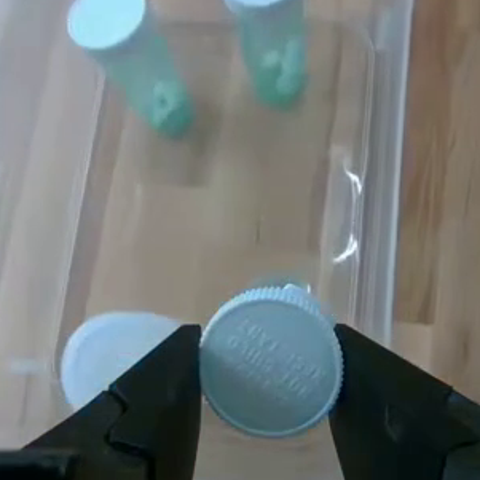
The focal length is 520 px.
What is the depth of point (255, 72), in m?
0.194
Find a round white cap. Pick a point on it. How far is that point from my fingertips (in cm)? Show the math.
Where the fingertips would meet: at (269, 351), depth: about 11.0 cm
Round white cap: at (270, 343), depth: about 9.0 cm
Ahead = object depth - fingertip depth = 9.0 - 11.0 = -2.0 cm
Right of the fingertips: about -0.2 cm
Down from the fingertips: about -0.5 cm
Distance = sqrt(ahead^2 + right^2 + down^2) = sqrt((-2.0)^2 + (-0.2)^2 + (-0.5)^2) = 2.1 cm
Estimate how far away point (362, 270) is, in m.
0.192
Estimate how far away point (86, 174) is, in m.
0.226
